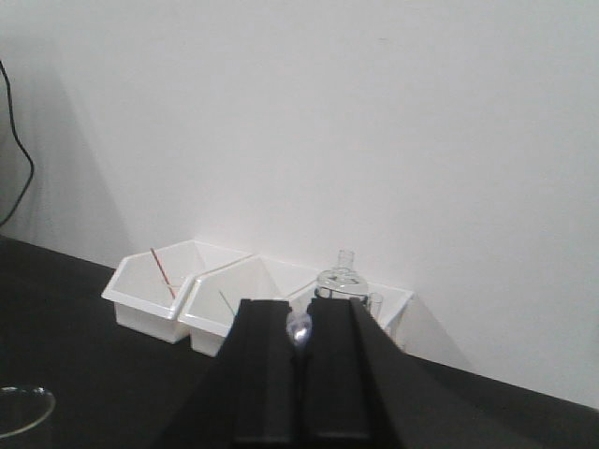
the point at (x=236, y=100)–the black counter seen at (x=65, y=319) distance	51 cm
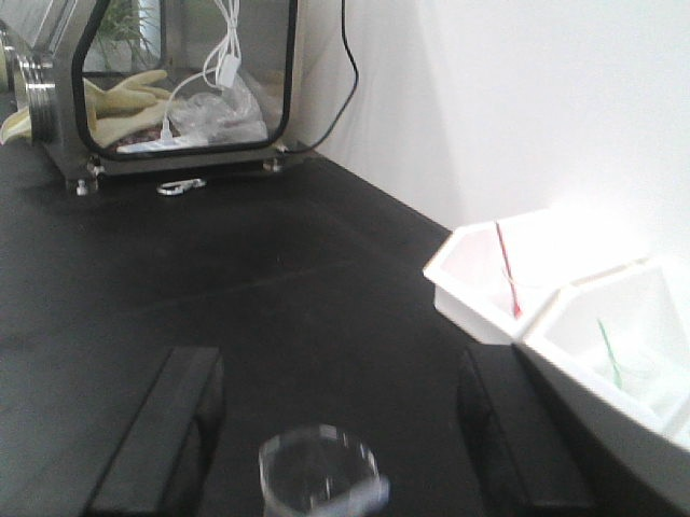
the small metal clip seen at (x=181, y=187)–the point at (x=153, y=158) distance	7 cm
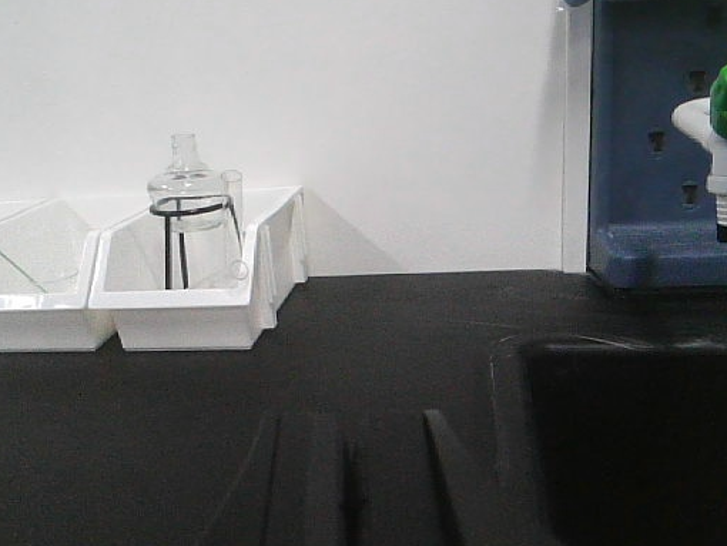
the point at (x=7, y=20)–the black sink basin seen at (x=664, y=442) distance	81 cm
